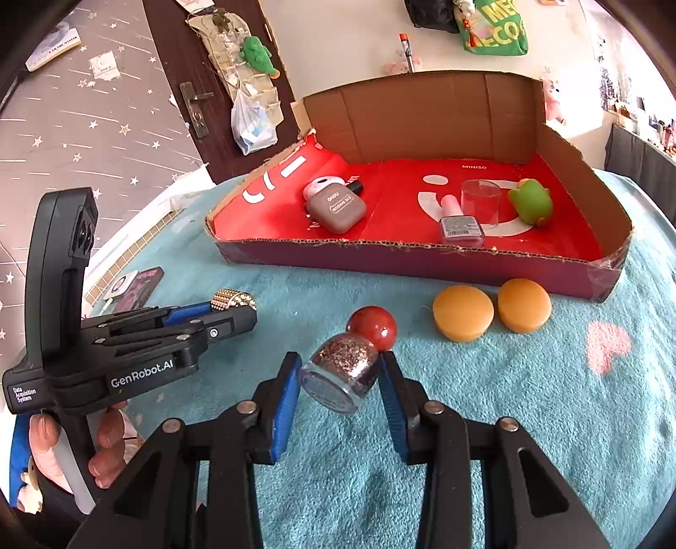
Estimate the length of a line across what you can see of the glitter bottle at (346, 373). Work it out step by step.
Physical size ≈ 2.9 cm
Opposite edges: (314, 353), (370, 388)
Size in pixels = √((370 − 314)² + (388 − 353)²) = 66 px
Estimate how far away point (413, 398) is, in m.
0.082
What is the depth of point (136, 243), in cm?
58.4
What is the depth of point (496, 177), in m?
0.266
